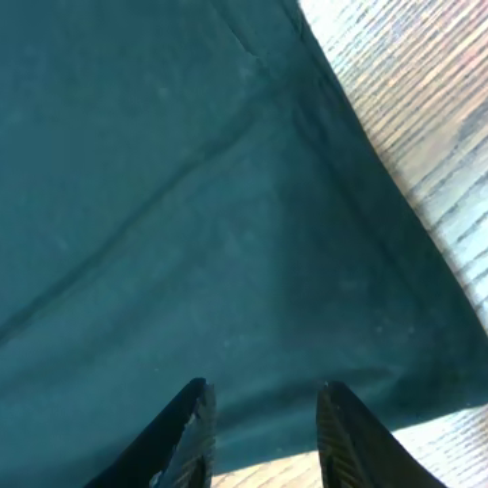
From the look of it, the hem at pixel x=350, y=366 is 8.2 inches from the camera.
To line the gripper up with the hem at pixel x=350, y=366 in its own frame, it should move 1.6 inches right and 2.7 inches down.
